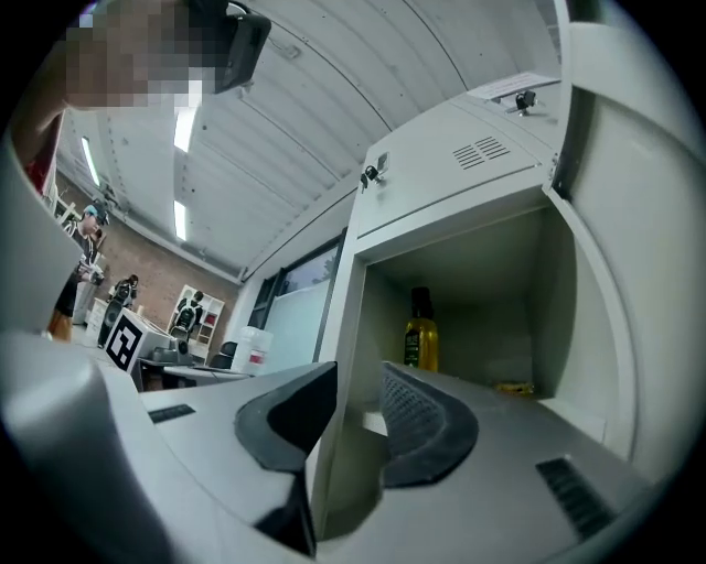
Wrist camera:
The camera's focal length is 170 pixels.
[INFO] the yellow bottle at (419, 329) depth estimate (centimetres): 26
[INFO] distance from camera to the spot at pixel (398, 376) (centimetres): 9
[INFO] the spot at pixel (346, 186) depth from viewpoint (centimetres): 162
